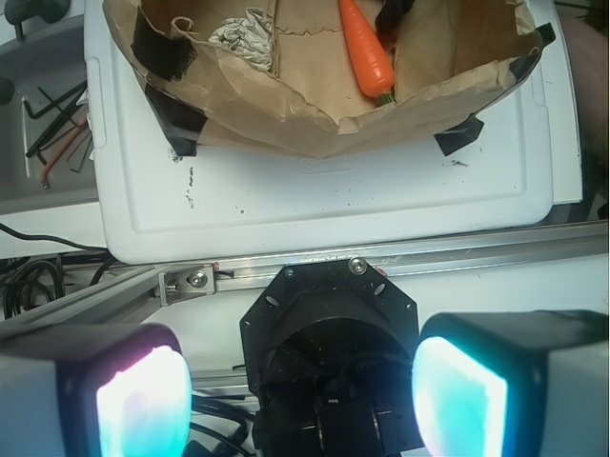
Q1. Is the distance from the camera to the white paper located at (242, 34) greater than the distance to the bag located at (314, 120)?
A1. yes

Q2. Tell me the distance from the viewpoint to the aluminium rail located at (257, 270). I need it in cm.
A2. approx. 28.0 centimeters

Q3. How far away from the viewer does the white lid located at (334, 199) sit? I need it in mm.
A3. approx. 279 millimeters

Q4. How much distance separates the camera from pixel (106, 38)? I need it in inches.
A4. approx. 11.0 inches

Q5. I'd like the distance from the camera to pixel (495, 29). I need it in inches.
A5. approx. 7.2 inches

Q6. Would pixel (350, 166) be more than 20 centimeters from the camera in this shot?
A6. yes

